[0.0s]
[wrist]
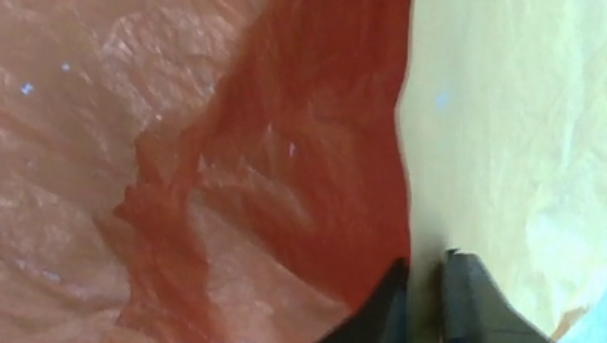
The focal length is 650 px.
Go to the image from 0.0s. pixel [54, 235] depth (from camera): 14.1 cm.
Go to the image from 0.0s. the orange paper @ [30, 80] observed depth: 13.2 cm.
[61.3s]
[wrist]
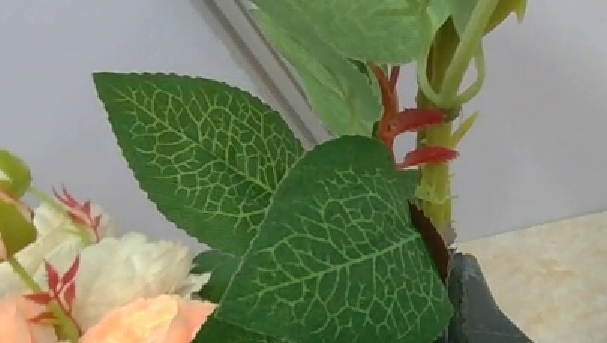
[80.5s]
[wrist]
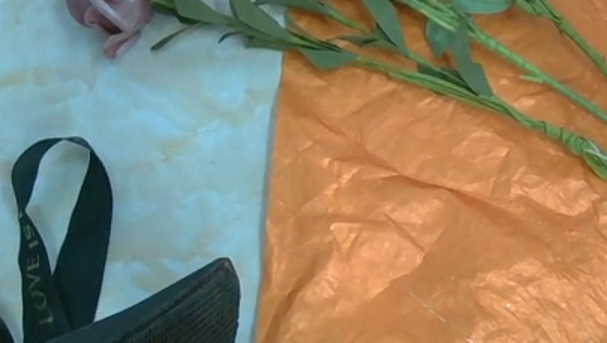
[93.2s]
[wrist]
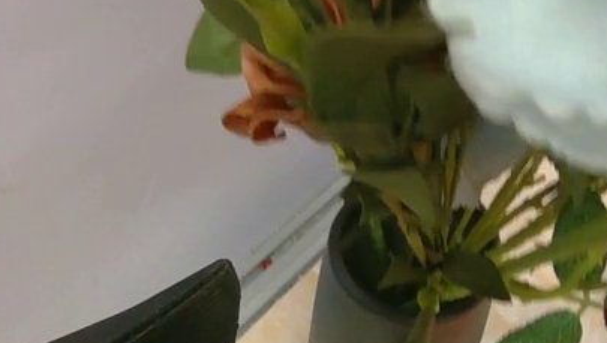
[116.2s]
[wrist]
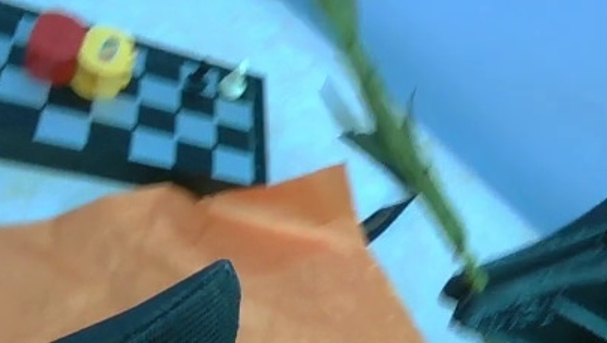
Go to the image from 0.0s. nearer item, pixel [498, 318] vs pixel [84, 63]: Pixel [498, 318].
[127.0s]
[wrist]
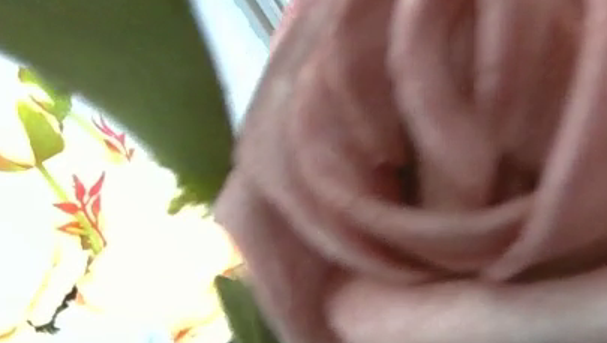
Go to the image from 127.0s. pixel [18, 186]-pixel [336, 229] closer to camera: Pixel [336, 229].
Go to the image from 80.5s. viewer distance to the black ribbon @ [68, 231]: 35.8 cm.
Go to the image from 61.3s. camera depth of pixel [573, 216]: 71.4 cm.
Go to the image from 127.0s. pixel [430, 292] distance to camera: 6.5 cm.
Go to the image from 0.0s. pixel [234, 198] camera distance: 15.9 cm.
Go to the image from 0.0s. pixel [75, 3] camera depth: 13.0 cm.
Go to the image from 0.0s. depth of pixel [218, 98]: 14.9 cm.
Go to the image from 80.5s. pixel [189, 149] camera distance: 37.4 cm.
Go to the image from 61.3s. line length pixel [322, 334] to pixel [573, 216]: 70.5 cm.
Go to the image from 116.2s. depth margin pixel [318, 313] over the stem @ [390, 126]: 41.1 cm.
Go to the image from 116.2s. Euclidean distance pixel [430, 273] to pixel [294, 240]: 15.7 cm.
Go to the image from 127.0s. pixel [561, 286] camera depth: 6.1 cm.
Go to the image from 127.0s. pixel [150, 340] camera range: 22.1 cm.
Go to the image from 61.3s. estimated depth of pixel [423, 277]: 9.3 cm.
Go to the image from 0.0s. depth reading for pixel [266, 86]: 15.3 cm.
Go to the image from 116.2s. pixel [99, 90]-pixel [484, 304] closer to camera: Pixel [484, 304].
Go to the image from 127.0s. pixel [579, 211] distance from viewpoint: 6.1 cm.
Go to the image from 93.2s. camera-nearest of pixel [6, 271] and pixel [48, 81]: Pixel [48, 81].
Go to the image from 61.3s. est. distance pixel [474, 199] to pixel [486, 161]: 6.5 cm.
